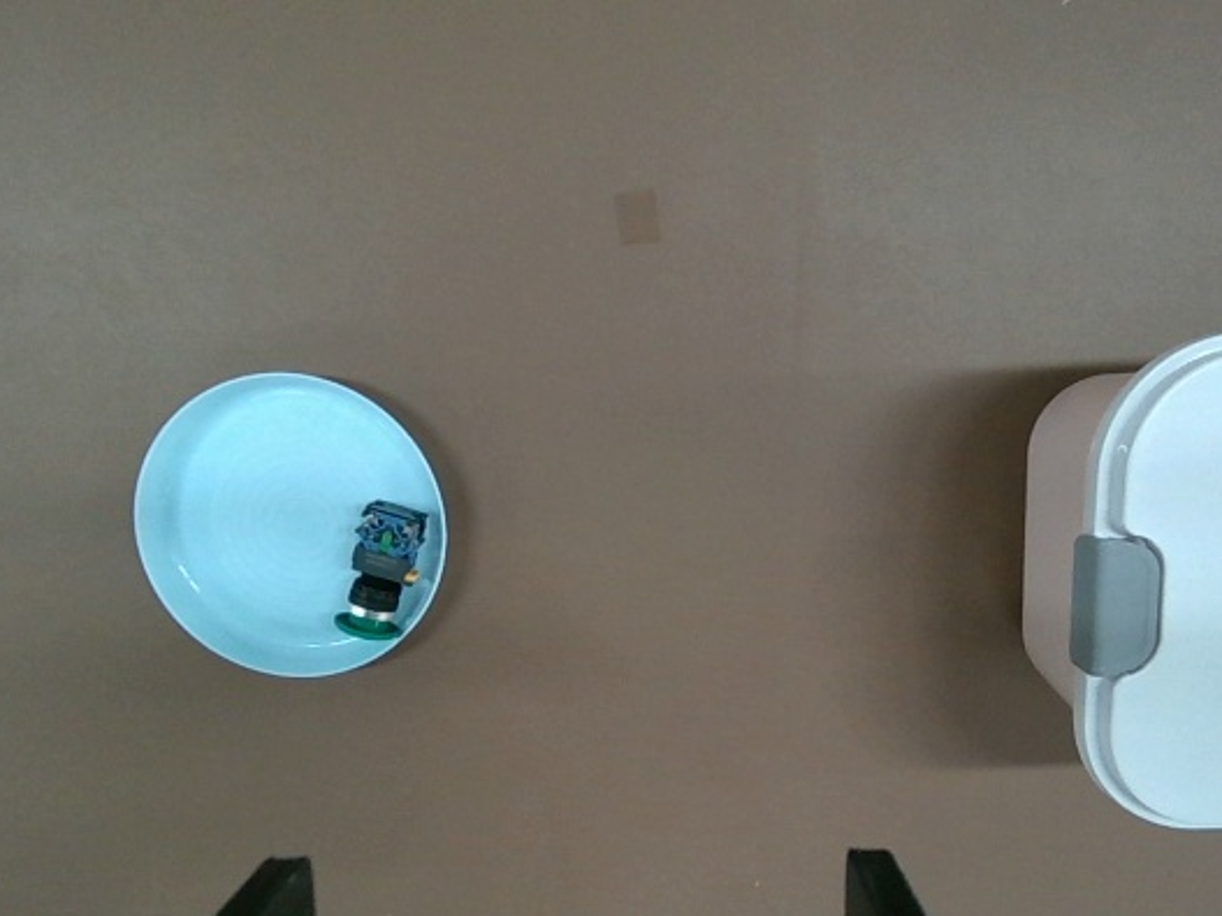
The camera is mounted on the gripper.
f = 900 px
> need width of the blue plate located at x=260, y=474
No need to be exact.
In reality, the blue plate located at x=260, y=474 is 18 cm wide.
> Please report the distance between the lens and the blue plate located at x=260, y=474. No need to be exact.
The distance between the lens and the blue plate located at x=260, y=474 is 54 cm.
